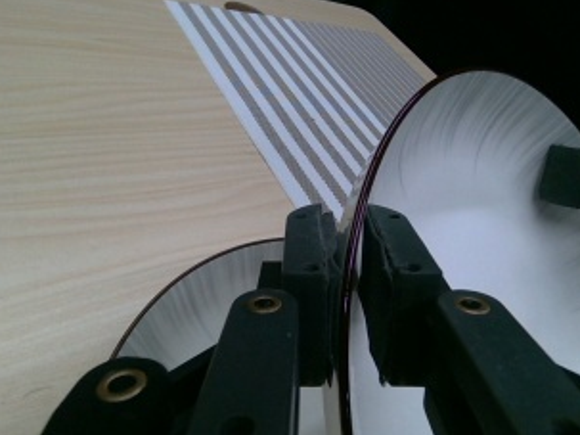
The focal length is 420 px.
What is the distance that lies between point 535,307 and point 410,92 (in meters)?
0.346

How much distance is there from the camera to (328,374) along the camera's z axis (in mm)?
81

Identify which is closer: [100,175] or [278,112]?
[100,175]

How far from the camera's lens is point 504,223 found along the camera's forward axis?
0.180 m

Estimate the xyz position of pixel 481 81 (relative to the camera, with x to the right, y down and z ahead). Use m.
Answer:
(0.071, -0.051, 0.152)

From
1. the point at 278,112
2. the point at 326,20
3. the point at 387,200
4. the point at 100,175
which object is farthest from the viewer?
the point at 326,20

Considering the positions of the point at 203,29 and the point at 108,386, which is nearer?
the point at 108,386

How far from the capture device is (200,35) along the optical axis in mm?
381

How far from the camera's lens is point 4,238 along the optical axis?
191 mm

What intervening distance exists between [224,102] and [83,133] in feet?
0.363

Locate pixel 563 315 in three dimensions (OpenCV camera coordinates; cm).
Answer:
(12.7, 4.5, 18.6)

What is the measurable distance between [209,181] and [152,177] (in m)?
0.034

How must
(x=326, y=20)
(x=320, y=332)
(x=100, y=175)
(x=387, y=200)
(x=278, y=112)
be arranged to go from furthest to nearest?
(x=326, y=20)
(x=278, y=112)
(x=100, y=175)
(x=387, y=200)
(x=320, y=332)

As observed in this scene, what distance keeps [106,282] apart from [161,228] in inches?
1.67

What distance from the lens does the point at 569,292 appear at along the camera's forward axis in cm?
18.9

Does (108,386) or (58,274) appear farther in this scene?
(58,274)

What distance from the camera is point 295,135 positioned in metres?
0.331

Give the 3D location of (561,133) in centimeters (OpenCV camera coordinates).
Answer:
(11.7, -3.6, 17.3)

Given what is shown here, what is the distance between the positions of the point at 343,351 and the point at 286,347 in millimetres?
22

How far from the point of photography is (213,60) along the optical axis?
14.20 inches

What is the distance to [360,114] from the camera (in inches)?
15.59

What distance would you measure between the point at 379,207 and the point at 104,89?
244 mm

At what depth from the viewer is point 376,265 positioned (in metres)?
0.088
